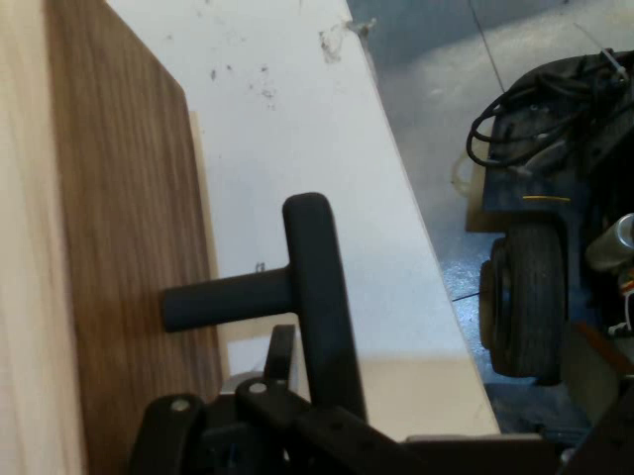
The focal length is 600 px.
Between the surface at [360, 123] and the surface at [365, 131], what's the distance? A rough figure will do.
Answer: 4 millimeters.
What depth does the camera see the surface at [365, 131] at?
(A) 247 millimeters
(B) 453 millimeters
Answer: (A)
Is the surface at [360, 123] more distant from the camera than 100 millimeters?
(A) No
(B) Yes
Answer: (B)
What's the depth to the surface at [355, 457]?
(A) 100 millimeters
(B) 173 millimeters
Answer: (A)
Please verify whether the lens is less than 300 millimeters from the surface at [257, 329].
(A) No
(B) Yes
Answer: (B)
